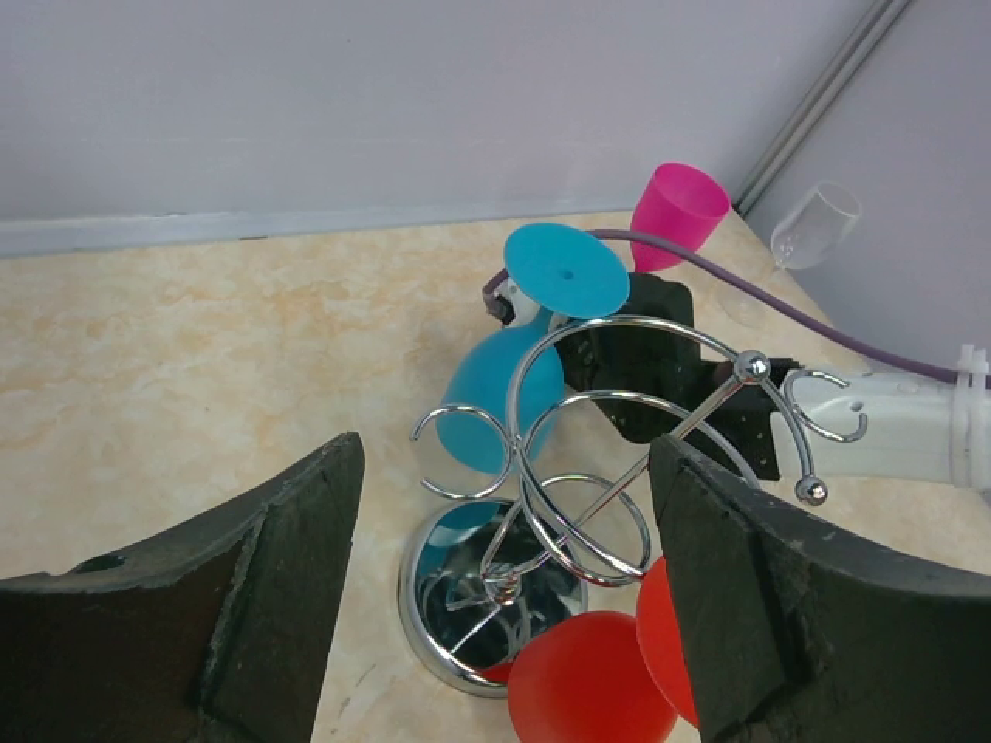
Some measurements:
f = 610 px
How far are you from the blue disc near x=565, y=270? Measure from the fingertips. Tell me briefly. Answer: The straight-line distance between the gripper tips and the blue disc near x=565, y=270 is 213 millimeters.
